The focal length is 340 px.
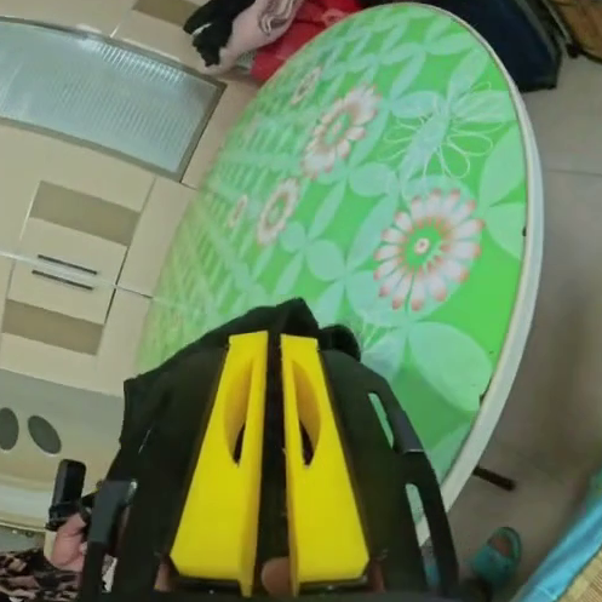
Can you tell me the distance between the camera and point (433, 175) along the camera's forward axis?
0.200 metres

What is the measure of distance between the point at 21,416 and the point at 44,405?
200 millimetres

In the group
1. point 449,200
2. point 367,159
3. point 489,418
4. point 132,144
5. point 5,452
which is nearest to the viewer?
point 489,418

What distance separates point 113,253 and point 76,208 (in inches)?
8.72

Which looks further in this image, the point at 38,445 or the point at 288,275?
the point at 38,445

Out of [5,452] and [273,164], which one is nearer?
[273,164]

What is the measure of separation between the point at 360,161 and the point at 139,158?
115.8 centimetres

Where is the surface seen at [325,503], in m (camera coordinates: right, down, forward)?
(0.006, 0.042, 0.062)

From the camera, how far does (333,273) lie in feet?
0.827

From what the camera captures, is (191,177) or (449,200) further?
(191,177)

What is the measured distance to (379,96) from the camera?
0.957ft

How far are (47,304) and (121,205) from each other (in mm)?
473

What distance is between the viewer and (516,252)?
0.137 m

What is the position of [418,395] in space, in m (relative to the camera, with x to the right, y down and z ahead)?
(0.057, 0.043, 0.152)

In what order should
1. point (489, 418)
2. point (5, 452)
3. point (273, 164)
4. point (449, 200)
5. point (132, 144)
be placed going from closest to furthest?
1. point (489, 418)
2. point (449, 200)
3. point (273, 164)
4. point (132, 144)
5. point (5, 452)

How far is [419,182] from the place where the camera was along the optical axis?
0.208 metres

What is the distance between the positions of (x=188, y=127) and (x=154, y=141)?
137mm

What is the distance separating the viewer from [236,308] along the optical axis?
0.390 meters

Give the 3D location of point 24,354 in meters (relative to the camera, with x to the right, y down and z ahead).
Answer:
(-1.111, 0.152, 1.078)

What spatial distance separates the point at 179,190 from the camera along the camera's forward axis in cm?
123.5

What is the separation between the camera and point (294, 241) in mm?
325

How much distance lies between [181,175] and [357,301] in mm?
1219

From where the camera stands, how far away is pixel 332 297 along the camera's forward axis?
0.793 ft
